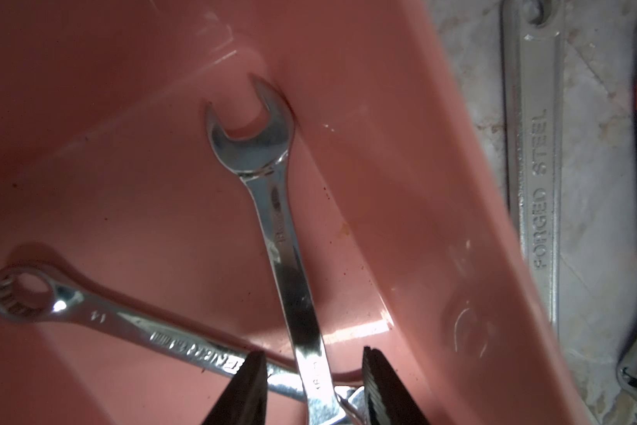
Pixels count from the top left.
Prompt: Camera-to-thinner chrome wrench seen at (534, 4) range? Give it in cm. Answer in a sentence.
Response: I'd say 11.4 cm.

Prompt: To line the hand up with the thinner chrome wrench seen at (534, 4), how far left or right, and how far up or down? Give it in cm. Answer in a sentence.
Response: The move is 9.5 cm right and 11.3 cm up.

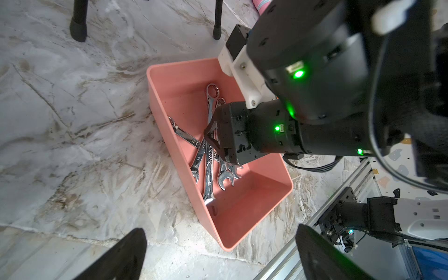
Prompt: Camera-to-large silver wrench seen at (209, 197) range? Give it in cm. Answer in a sentence.
Response: I'd say 26.9 cm.

